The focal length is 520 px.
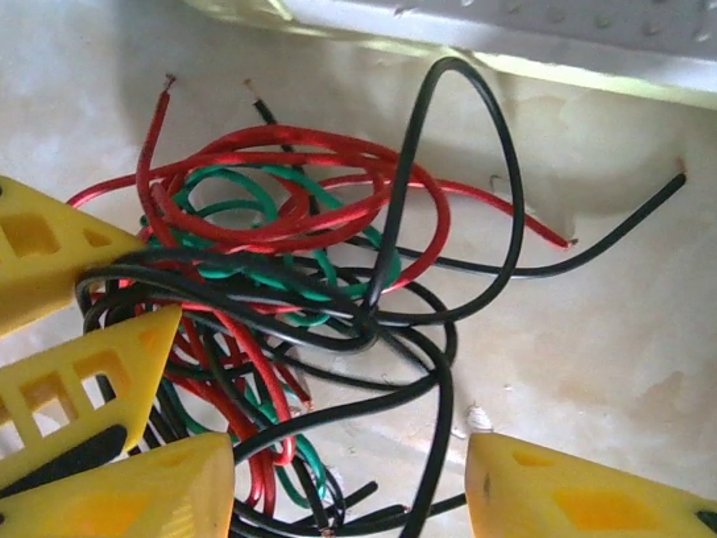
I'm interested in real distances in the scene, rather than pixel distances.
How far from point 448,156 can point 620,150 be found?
49mm

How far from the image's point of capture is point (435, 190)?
0.481 ft

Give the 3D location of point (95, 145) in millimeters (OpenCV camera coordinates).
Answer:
(-93, -44, 180)

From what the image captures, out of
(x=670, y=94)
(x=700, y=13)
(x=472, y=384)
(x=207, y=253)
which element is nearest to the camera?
(x=700, y=13)

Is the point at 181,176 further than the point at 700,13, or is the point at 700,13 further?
the point at 181,176

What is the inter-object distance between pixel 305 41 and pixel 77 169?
94mm

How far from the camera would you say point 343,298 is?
0.113 m

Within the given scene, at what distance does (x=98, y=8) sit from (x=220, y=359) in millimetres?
129

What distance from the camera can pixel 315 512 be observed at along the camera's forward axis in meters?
0.146

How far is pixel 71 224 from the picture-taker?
11.6 cm

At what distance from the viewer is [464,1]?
0.074m

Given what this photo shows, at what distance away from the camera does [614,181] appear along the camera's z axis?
15.2 cm

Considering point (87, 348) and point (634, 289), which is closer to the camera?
point (87, 348)

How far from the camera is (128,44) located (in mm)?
173

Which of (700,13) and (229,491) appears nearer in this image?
(700,13)

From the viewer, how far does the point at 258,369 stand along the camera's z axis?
0.137m

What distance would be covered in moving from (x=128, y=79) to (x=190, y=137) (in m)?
0.030

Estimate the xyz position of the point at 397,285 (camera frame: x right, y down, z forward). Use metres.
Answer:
(0.011, 0.004, 0.143)

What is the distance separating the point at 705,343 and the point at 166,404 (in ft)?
0.526

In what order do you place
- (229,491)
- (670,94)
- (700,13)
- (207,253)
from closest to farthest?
(700,13) → (229,491) → (207,253) → (670,94)

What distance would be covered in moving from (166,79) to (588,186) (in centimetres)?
14.0

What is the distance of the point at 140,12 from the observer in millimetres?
171

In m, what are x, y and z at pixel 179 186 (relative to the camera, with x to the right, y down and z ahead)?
(-0.051, -0.024, 0.146)
